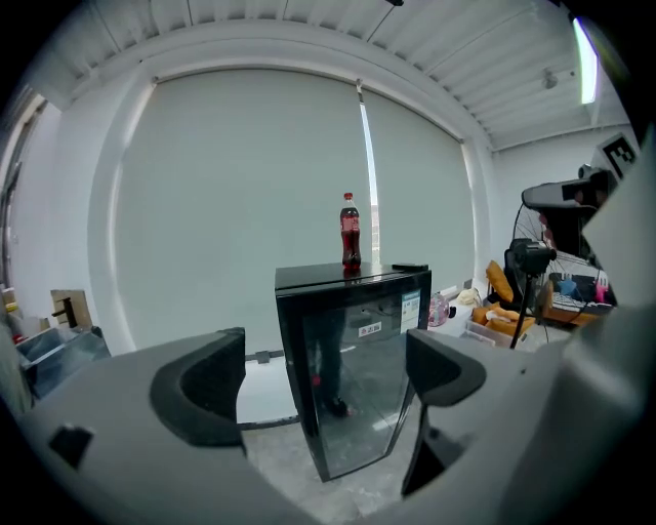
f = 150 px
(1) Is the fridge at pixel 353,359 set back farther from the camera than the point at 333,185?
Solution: No
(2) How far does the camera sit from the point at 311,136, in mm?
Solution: 824 mm
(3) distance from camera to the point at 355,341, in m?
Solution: 0.297 m
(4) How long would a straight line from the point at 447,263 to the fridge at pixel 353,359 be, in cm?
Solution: 162.0 cm
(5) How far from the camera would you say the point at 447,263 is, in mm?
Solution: 1384 mm
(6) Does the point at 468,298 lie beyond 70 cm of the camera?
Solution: Yes
